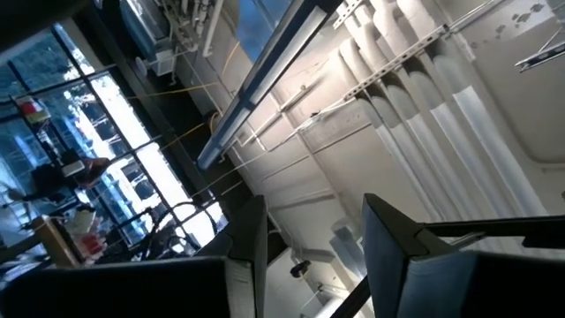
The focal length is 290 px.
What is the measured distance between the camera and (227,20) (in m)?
3.186

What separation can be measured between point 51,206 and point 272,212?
3.021 metres

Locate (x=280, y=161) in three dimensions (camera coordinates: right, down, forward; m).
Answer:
(-0.055, -0.008, 3.905)

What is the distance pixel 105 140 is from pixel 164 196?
1.106 m

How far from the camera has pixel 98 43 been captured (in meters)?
4.264

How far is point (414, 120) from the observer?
1.625 m

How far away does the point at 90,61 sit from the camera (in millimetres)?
4142

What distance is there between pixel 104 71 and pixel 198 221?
2.609 meters

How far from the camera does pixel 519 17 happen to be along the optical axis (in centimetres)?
140.3

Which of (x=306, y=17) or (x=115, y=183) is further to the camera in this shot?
(x=115, y=183)

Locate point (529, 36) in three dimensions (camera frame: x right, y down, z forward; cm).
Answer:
(122.2, -62.4, 141.4)

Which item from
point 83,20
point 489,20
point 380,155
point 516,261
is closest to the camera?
point 516,261

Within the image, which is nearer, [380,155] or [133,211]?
[380,155]

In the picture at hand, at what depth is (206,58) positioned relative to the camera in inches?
154.53

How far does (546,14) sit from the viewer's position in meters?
1.335

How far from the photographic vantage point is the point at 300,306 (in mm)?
4655

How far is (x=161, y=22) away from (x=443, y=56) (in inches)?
144.02

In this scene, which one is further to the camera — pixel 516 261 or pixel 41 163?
pixel 41 163

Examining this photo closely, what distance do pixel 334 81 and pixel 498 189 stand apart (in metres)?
1.511

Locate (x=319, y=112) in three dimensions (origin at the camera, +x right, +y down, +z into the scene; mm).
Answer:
(345, -487, 2843)

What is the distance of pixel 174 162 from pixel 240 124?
2.022 metres

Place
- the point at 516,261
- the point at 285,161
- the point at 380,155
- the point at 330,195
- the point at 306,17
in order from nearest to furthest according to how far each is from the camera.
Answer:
the point at 516,261, the point at 306,17, the point at 380,155, the point at 330,195, the point at 285,161

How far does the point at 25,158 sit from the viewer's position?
3422 millimetres
